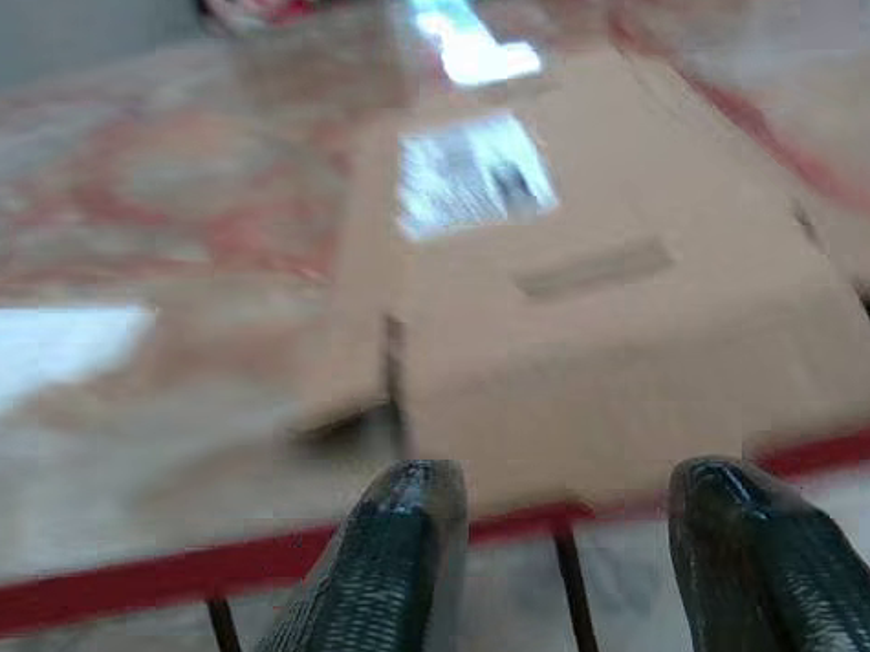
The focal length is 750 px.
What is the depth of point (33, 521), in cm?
17.7
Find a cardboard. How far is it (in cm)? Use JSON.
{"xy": [640, 325], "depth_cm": 16.8}
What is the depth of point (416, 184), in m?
0.273
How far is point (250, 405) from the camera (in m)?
0.197
